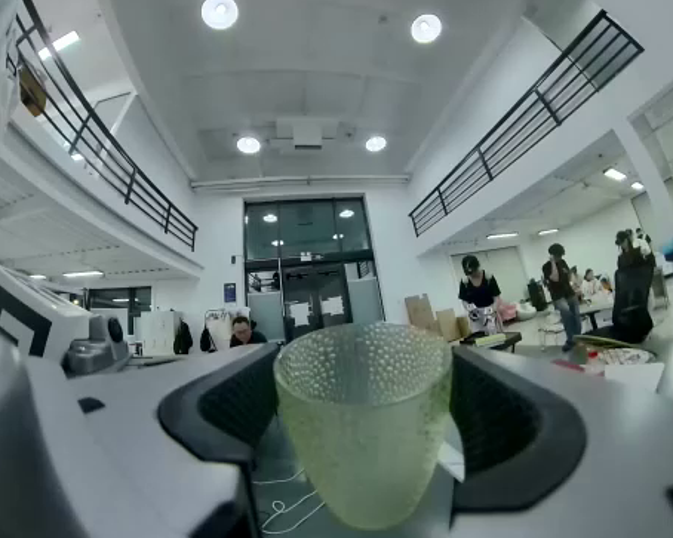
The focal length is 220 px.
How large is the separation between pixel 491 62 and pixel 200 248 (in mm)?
7589

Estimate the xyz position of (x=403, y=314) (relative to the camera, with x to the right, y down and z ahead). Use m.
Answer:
(1.755, 1.238, 5.743)

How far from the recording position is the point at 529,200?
295.8 cm

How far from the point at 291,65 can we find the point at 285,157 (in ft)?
8.141

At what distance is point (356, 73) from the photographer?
355.4 centimetres

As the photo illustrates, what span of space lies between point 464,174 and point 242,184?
5.487m

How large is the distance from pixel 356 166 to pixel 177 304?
6.026 metres

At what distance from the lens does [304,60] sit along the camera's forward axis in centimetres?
322.6

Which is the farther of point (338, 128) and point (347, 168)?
point (347, 168)

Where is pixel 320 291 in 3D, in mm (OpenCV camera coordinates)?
(-402, 576, 5827)

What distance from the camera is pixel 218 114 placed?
4132 millimetres

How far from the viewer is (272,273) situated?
18.721 feet

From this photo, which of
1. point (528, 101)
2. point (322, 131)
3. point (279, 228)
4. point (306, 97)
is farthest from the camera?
point (279, 228)

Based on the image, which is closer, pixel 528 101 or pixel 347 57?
pixel 528 101

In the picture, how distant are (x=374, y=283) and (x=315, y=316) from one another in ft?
5.873

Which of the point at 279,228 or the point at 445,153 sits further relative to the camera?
the point at 279,228

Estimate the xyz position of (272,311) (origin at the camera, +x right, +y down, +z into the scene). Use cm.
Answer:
(-158.3, 106.6, 549.4)

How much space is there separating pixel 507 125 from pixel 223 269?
664.6cm

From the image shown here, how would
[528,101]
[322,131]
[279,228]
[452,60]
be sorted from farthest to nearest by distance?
[279,228]
[322,131]
[452,60]
[528,101]

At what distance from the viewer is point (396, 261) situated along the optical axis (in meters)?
6.032

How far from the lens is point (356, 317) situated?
5.793 m

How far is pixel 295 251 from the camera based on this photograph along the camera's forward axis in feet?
19.468

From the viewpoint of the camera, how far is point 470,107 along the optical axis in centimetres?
335.3
